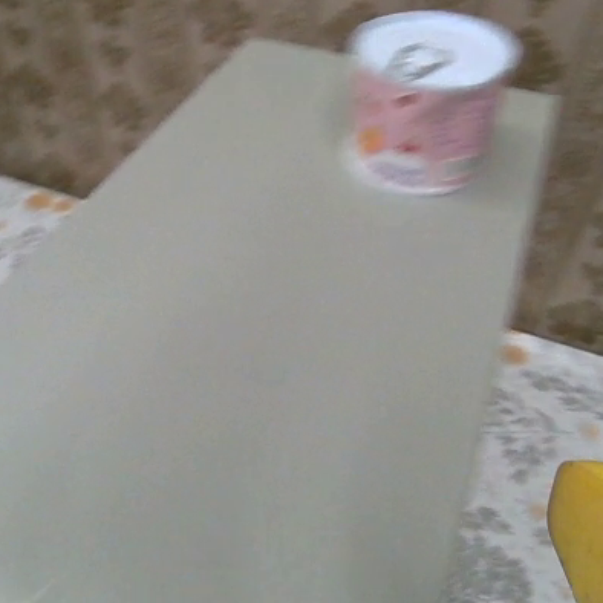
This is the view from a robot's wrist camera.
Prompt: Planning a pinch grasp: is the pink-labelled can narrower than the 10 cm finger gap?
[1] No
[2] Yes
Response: [2]

